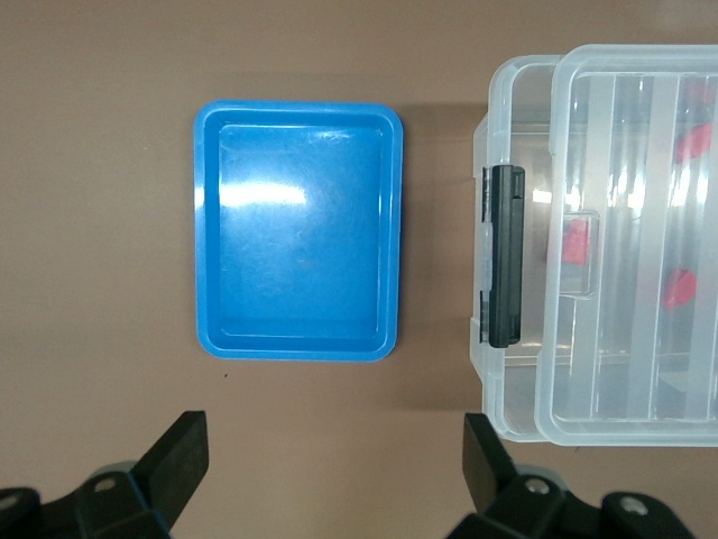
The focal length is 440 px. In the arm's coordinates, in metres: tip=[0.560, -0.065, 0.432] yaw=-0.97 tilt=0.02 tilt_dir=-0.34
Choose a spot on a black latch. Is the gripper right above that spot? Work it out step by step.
Black latch: pixel (503, 256)
Where the gripper would land: (350, 296)
Gap right in the picture ≈ 0.149 m
Gap up in the picture ≈ 0.057 m
Picture right, in the arm's axes = (cos(yaw), sin(yaw)) = (cos(-0.97), sin(-0.97)) = (0.565, -0.825)
Picture up, in the arm's axes = (-sin(yaw), cos(yaw)) = (0.825, 0.565)
Move = gap right × picture right + gap up × picture up = 0.149 × (0.565, -0.825) + 0.057 × (0.825, 0.565) = (0.131, -0.091) m
Goal = tip + move = (0.560, -0.065) + (0.131, -0.091) = (0.691, -0.156) m
Length of the move = √(0.131² + (-0.091)²) = 0.160 m
Lined up (within 0.02 m)? 0.160 ≥ 0.02, so no
